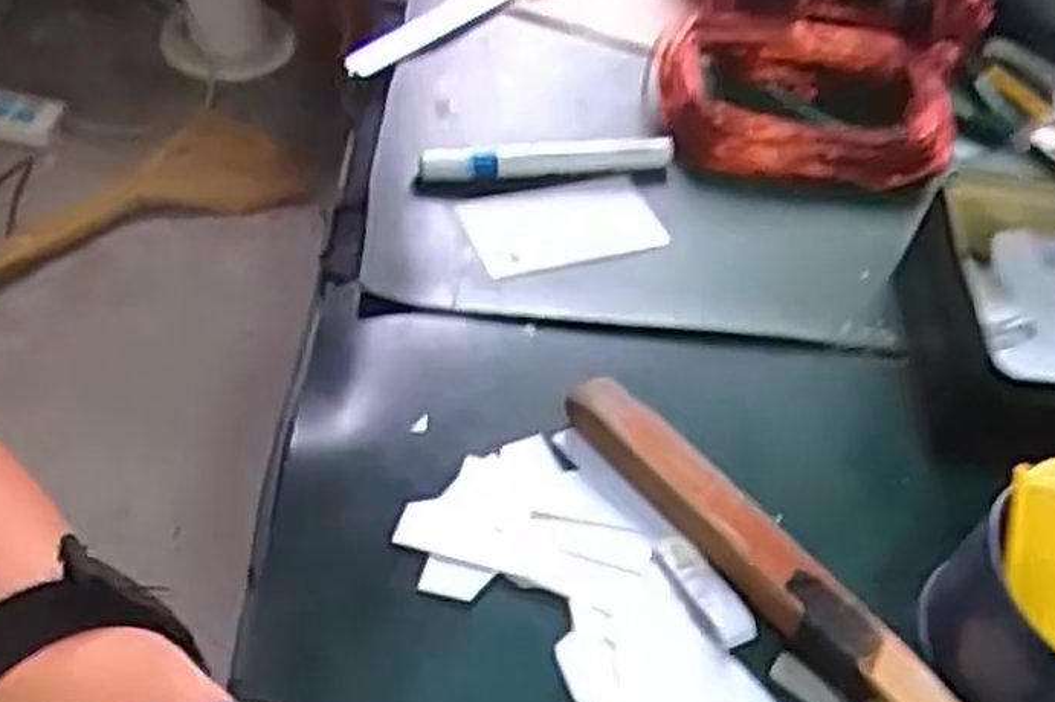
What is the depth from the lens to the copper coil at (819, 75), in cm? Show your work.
Opposite edges: (652, 89), (954, 119)
True span parallel to the image plane ≈ 18.4 cm
Span in pixels = sqrt((954 - 652)^2 + (119 - 89)^2) = 303 px
Focal length ≈ 1080 px
Depth = focal length * true span / span in pixels = 1080 * 18.4 / 303 = 65.6 cm
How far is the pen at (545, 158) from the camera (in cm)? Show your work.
Opposite edges: (417, 168), (672, 155)
True span parallel to the image plane ≈ 14.2 cm
Span in pixels = sqrt((672 - 417)^2 + (168 - 155)^2) = 255 px
Depth = focal length * true span / span in pixels = 1080 * 14.2 / 255 = 60.1 cm
